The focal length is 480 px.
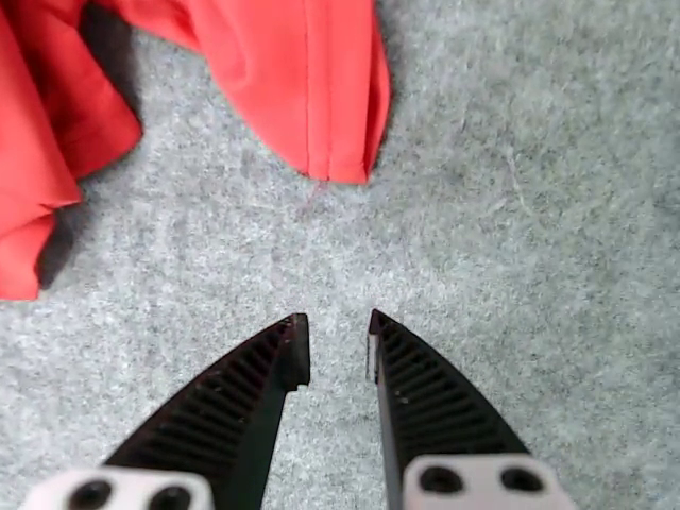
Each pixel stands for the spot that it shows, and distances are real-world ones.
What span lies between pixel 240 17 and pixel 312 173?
0.159 feet

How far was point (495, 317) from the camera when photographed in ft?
0.567

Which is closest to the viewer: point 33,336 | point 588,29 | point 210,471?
point 210,471

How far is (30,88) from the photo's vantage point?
12.2 cm

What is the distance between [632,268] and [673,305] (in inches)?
0.86

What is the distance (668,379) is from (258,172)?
0.168m

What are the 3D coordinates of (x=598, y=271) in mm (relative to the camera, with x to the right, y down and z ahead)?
(93, 8, 166)

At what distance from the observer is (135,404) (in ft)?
0.615

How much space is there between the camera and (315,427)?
0.190 metres

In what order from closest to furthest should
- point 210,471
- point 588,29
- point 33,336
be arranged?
point 210,471, point 588,29, point 33,336

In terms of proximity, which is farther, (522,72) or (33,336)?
(33,336)

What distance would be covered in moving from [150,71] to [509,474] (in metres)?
0.141

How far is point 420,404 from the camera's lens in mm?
93

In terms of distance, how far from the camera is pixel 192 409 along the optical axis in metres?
0.093

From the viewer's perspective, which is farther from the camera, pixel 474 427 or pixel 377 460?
pixel 377 460

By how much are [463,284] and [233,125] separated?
9.4 centimetres

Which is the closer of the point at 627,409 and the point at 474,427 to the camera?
the point at 474,427

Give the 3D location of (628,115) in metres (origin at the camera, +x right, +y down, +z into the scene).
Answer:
(0.093, -0.041, 0.150)

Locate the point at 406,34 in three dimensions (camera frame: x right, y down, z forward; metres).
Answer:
(0.023, -0.064, 0.144)

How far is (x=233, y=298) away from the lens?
172mm

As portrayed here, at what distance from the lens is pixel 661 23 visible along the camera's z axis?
0.464 ft

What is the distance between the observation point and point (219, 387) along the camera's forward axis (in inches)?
3.91

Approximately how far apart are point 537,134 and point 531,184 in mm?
16
